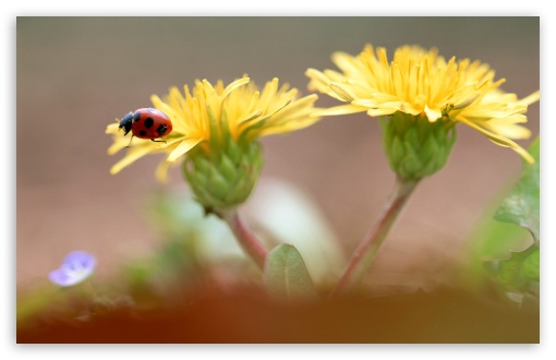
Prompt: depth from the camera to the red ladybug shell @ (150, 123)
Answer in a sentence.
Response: The red ladybug shell @ (150, 123) appears at a camera distance of 15.6 cm.

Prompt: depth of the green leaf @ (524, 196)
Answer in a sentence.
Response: The green leaf @ (524, 196) appears at a camera distance of 17.4 cm.

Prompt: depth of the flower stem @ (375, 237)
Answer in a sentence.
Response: The flower stem @ (375, 237) appears at a camera distance of 16.8 cm.

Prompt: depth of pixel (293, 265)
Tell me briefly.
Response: Pixel (293, 265) appears at a camera distance of 15.8 cm.

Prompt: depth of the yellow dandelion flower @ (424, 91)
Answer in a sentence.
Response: The yellow dandelion flower @ (424, 91) appears at a camera distance of 15.7 cm.

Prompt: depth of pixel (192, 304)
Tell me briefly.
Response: Pixel (192, 304) appears at a camera distance of 16.5 cm.

